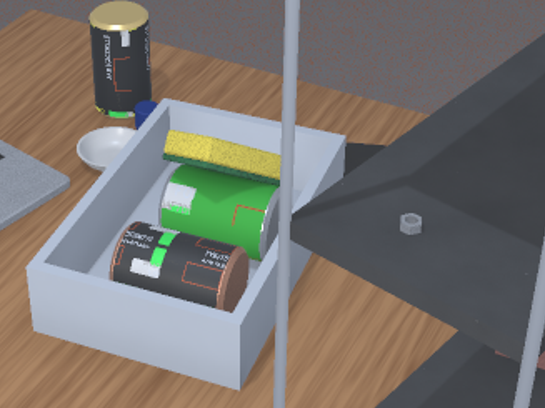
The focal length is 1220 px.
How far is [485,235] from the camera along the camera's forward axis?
0.78 meters

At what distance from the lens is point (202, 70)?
148.1 centimetres

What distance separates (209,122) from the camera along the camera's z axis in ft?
4.18

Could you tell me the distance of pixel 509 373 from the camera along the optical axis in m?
1.06

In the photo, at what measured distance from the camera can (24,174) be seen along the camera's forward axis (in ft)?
4.20

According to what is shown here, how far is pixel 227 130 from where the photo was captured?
1.27 m

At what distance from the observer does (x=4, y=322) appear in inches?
43.86

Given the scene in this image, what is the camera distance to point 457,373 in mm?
1059
